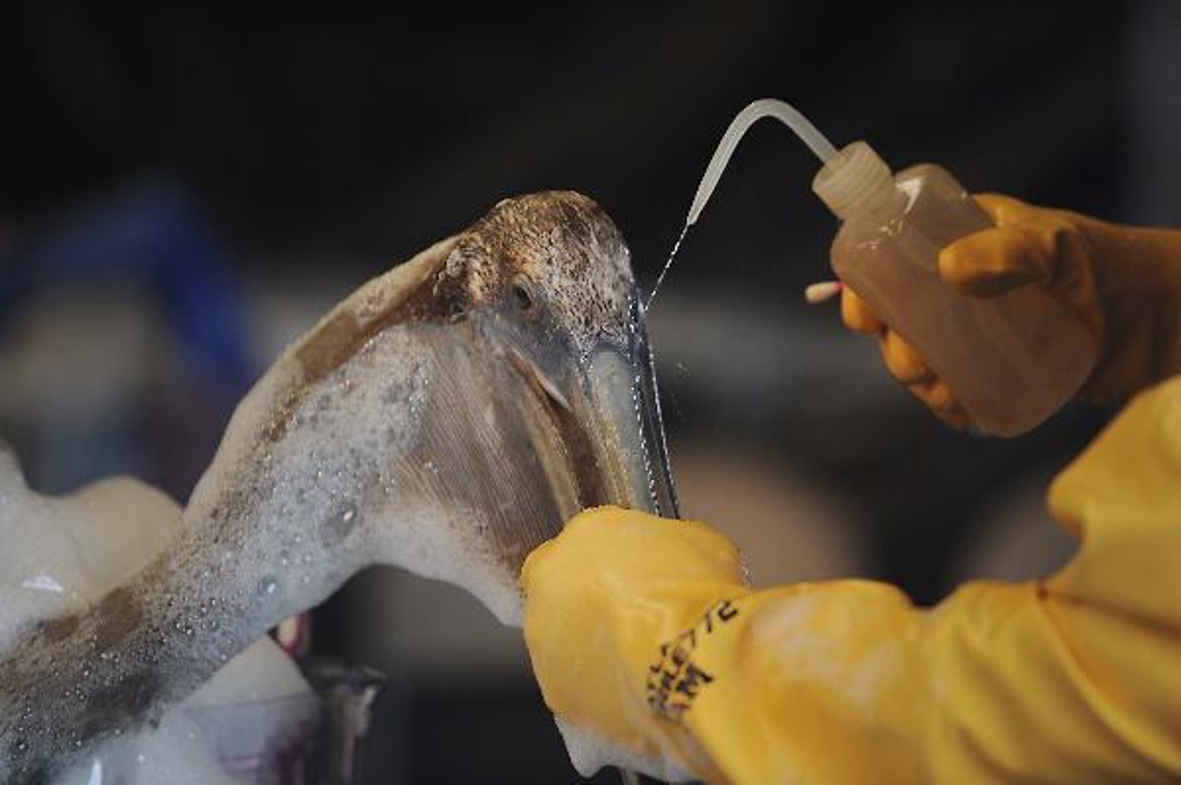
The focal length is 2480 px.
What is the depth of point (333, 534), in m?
1.099
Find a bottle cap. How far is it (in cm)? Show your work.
Pixel: (853, 180)
Edge pixels: (817, 195), (888, 168)
Span in the image = sqrt((888 - 817)^2 + (195 - 168)^2) = 76 px
Physical span ≈ 3.2 cm
Distance = focal length * physical span / span in the image = 2480 * 3.2 / 76 = 104.4 cm
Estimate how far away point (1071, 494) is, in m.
0.852
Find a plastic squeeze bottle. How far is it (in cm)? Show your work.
Pixel: (910, 290)
Edge pixels: (752, 105), (1067, 400)
Span in the image = sqrt((1067 - 752)^2 + (400 - 105)^2) = 432 px
Physical span ≈ 20.0 cm
Distance = focal length * physical span / span in the image = 2480 * 20.0 / 432 = 114.8 cm
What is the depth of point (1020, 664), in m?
0.846
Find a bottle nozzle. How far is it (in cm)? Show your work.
Pixel: (741, 130)
Edge pixels: (685, 221), (804, 117)
Span in the image = sqrt((804 - 685)^2 + (221 - 117)^2) = 158 px
Physical span ≈ 6.9 cm
Distance = focal length * physical span / span in the image = 2480 * 6.9 / 158 = 108.3 cm
